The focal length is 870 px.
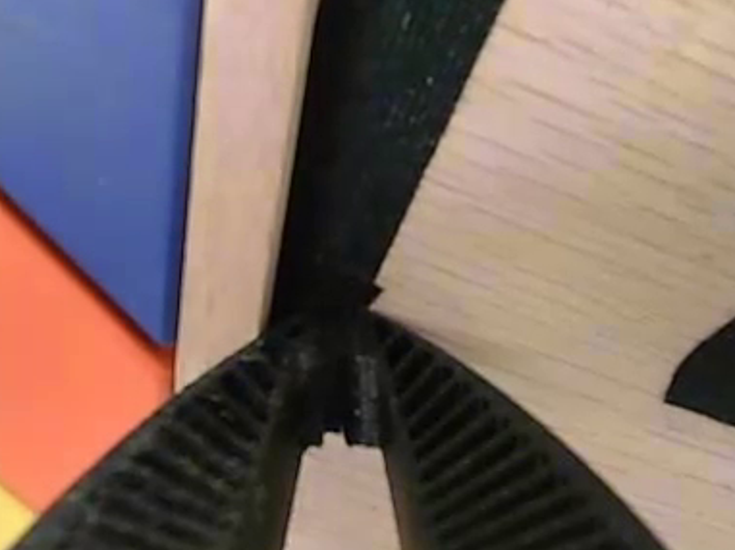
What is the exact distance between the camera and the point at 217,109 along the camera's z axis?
3.69 inches

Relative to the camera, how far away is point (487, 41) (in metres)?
0.096

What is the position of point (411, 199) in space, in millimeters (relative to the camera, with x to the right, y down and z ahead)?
(6, -9, 108)

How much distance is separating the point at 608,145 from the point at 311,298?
44 mm

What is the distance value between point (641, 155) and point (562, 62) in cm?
1.5

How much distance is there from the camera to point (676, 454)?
12.9cm

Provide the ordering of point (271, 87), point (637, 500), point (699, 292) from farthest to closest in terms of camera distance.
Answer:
1. point (637, 500)
2. point (699, 292)
3. point (271, 87)

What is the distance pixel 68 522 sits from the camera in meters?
0.087

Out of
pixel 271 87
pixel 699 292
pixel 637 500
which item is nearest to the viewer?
pixel 271 87

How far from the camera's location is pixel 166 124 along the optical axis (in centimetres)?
9.5

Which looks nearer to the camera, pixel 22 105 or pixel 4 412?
pixel 22 105

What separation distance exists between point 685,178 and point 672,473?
5.0 centimetres

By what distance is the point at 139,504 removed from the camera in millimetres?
89

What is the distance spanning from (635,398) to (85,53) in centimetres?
8.5

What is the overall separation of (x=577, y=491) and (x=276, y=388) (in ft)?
0.119

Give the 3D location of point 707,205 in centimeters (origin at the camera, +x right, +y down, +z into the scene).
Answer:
(4.1, -0.8, 10.6)

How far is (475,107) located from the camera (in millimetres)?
101

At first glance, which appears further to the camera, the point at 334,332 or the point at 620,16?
the point at 334,332

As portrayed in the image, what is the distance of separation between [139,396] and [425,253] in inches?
1.74

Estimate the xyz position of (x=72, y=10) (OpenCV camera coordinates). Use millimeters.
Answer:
(-29, -26, 87)

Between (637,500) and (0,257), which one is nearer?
(0,257)

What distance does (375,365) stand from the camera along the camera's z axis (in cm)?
11.3

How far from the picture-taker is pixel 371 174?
0.350 feet
